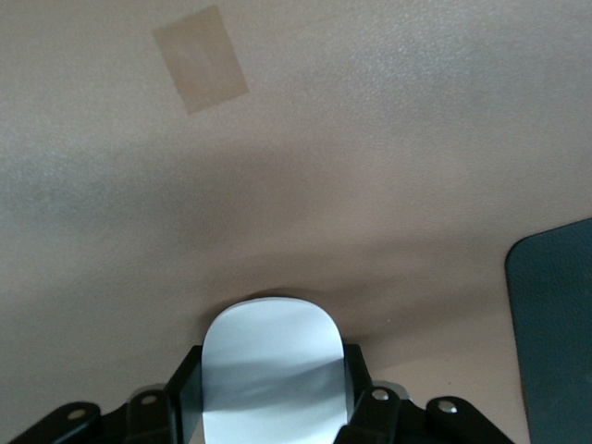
**what is distance of the surface at (x=243, y=403) to the camera
Use a full sentence.**
In this image, the depth of the surface at (x=243, y=403) is roughly 14.6 centimetres.

**How far is the surface at (x=376, y=299) from me, looking through this camera? Use a full sentence.**
From the lens, the surface at (x=376, y=299) is about 15.5 centimetres away.

**How far away does the surface at (x=87, y=15) sit from the point where this was shot? Use a full sentence.**
The surface at (x=87, y=15) lies at roughly 12.1 centimetres from the camera.

